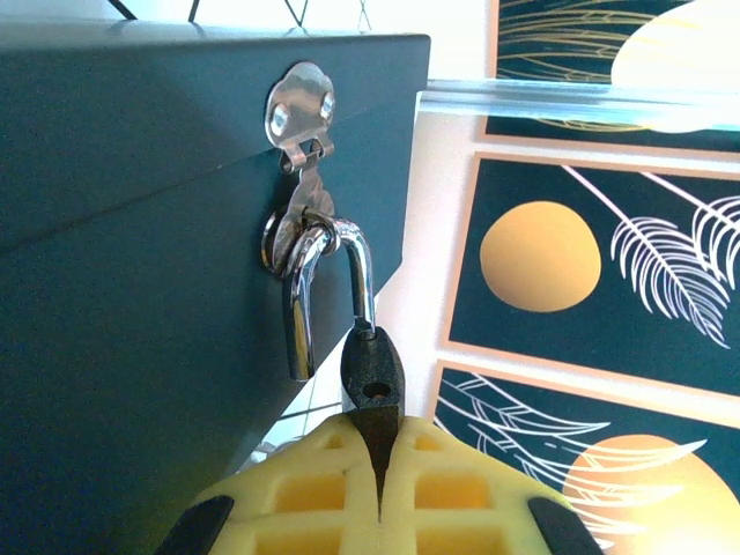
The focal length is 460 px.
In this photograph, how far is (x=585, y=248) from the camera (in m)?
0.694

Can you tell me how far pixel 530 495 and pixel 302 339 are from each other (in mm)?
56

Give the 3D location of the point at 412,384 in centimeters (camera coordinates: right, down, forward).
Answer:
(7.0, 16.4, 71.9)

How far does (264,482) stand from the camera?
0.224 feet

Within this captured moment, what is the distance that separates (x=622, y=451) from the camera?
0.631 m

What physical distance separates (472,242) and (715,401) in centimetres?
39.8

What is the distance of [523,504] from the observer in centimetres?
6.3

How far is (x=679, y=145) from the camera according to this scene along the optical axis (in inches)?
26.98

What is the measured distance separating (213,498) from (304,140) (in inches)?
2.52

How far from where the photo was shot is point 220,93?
67 mm

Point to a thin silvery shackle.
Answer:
[332,290]

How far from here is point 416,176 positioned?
78.2cm

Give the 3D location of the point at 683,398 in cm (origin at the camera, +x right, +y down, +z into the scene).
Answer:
(43.6, 16.3, 62.4)

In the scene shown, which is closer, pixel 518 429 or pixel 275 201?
pixel 275 201

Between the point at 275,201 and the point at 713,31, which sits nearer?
the point at 275,201

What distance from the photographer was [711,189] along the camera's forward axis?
0.663 meters

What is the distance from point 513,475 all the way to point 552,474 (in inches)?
26.51

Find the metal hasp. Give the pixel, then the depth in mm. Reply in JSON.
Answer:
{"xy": [298, 106], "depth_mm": 85}

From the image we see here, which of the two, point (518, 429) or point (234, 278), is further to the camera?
point (518, 429)
